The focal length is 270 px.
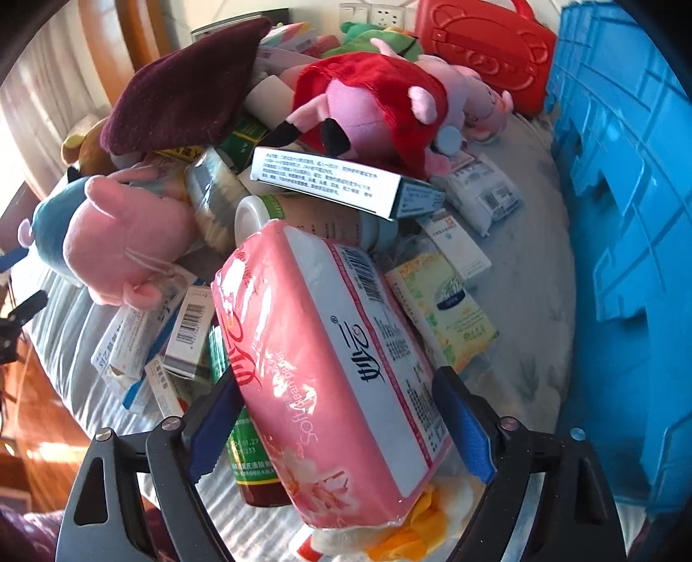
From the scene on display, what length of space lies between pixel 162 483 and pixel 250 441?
64mm

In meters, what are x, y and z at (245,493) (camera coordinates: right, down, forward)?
(-0.046, 0.095, 0.096)

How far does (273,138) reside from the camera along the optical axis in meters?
0.178

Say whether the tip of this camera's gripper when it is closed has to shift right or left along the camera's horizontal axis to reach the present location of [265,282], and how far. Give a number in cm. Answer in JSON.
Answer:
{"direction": "left", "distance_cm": 2.6}

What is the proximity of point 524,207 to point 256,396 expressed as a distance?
0.306 metres

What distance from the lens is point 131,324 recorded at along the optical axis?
145 mm

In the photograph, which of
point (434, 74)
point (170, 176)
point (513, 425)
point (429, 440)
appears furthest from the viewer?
point (170, 176)

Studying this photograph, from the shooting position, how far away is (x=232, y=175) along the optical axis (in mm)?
163

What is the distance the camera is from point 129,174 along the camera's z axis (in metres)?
0.166

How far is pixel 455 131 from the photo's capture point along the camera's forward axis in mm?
216

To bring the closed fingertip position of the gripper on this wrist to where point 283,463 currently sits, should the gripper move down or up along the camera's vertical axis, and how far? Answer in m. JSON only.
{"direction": "down", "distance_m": 0.023}

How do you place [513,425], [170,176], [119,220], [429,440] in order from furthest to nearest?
[170,176] > [119,220] > [429,440] > [513,425]

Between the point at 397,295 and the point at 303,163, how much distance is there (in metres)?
0.087

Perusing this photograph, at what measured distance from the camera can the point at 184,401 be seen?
0.137 m

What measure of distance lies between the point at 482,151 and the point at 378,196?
28.3 centimetres

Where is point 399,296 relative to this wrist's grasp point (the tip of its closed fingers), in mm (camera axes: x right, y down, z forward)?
(33, -36, 20)

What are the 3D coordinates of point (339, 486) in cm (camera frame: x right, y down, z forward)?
(0.0, 5.9, 6.7)

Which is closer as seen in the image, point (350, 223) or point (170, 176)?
point (350, 223)

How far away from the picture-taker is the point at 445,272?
0.492ft

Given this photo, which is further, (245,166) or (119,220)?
(245,166)

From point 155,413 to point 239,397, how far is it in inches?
4.74

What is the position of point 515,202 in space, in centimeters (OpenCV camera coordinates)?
(18.3, -9.7, 22.4)

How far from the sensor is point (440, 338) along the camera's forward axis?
14.5cm

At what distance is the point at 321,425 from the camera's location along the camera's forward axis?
0.073m

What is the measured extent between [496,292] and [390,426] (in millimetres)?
162

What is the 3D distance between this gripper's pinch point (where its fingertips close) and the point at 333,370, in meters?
0.056

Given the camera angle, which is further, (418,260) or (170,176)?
(170,176)
